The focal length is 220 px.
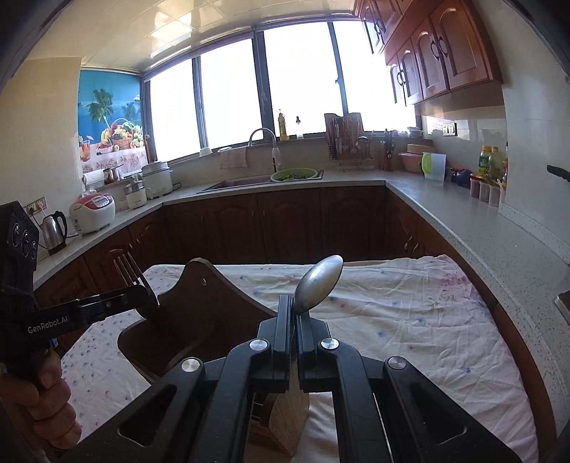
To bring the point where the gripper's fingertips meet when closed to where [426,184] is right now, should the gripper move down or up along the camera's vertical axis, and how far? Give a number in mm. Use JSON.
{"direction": "up", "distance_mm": 327}

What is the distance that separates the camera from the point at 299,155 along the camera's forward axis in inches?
61.74

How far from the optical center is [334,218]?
1189mm

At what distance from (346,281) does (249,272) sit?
0.203 meters

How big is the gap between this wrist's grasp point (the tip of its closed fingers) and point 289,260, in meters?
1.222

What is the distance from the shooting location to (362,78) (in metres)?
1.379

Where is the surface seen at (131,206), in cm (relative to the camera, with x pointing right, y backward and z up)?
(-116.0, -129.1, 28.0)

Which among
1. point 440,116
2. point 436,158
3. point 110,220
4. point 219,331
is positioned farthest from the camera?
point 440,116

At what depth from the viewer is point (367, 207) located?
1.123 m

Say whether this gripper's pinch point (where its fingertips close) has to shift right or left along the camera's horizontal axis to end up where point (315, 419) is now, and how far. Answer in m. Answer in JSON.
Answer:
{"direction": "right", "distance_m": 0.026}

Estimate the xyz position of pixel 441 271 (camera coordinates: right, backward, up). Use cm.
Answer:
(30.8, -36.5, -5.5)

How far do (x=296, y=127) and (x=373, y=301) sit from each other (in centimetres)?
161.0

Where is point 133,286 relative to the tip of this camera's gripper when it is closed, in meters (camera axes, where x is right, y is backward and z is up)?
(-0.137, -0.024, 0.000)

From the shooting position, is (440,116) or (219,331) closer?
(219,331)

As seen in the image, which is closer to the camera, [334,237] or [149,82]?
[334,237]

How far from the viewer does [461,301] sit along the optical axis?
28.5 centimetres

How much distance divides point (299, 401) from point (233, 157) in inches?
70.72

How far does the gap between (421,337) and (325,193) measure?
0.979 meters

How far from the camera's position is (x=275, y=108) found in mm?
1612

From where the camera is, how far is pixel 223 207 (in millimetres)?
1274

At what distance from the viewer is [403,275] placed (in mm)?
380

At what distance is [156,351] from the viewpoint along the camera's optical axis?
153 mm

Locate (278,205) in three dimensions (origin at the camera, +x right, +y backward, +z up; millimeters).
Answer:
(-60, -1215, 217)

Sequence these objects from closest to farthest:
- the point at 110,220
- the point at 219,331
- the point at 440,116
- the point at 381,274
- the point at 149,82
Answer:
the point at 219,331, the point at 381,274, the point at 110,220, the point at 440,116, the point at 149,82

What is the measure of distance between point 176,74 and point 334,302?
2525mm

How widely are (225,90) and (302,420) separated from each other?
7.308ft
